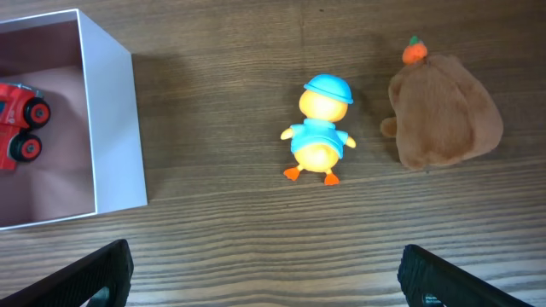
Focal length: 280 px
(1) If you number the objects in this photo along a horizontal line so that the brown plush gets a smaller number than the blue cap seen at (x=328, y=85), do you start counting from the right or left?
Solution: right
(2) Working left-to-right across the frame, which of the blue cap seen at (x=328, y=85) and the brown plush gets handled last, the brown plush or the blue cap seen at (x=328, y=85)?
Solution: the brown plush
